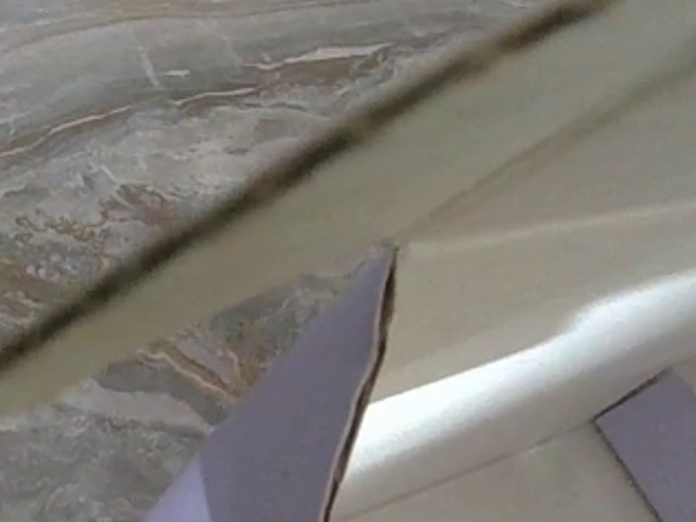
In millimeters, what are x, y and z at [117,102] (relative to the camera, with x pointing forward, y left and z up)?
(326, 88, 60)

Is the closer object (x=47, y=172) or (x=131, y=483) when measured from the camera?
(x=131, y=483)

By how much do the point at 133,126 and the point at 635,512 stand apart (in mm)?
223

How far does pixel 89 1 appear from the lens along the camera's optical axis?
35.3cm

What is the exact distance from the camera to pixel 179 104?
0.336m

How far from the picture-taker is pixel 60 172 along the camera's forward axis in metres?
0.297

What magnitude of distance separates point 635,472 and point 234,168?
177mm

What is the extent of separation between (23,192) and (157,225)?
1.85 inches

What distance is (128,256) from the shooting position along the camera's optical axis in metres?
0.286

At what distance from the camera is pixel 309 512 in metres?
0.079

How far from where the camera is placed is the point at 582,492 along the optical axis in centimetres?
28.9

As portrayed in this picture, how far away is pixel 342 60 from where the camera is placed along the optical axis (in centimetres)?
38.6

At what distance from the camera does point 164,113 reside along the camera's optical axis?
330 millimetres

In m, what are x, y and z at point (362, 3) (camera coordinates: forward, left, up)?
(0.416, -0.006, 0.121)

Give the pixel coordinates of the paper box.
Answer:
(642, 111)

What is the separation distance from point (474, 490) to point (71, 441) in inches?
4.92
